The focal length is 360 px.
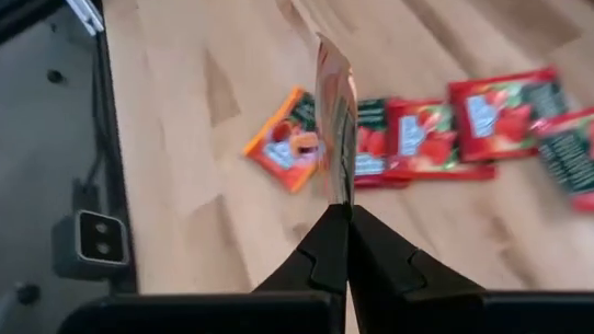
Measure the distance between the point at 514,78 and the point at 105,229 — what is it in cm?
34.2

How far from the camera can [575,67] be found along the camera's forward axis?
0.796 ft

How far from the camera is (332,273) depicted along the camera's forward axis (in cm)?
6.4

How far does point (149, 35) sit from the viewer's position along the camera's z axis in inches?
17.11

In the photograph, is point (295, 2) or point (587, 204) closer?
point (587, 204)

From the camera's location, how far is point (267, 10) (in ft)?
1.24

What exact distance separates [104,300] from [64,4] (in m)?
0.64

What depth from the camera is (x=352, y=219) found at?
0.304 ft

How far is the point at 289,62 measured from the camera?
1.112 feet

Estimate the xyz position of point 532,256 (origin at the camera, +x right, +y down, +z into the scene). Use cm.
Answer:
(14.4, 5.5, 21.0)

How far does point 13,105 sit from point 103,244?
7.677 feet

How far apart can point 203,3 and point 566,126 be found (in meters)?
0.39

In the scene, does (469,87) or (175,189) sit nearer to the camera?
(469,87)

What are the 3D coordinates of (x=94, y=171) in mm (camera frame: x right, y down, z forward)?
(-198, 4, 357)

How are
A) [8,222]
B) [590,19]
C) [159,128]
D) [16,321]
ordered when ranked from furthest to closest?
[8,222] → [16,321] → [159,128] → [590,19]

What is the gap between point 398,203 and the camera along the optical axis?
25.1cm

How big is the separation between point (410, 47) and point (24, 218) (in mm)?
1923

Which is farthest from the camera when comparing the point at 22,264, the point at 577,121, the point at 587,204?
the point at 22,264

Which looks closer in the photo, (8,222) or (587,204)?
(587,204)

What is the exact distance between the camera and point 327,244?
77 millimetres

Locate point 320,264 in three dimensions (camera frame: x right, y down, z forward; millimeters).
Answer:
(5, 18, 68)

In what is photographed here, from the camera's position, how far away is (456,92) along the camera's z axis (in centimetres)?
25.9
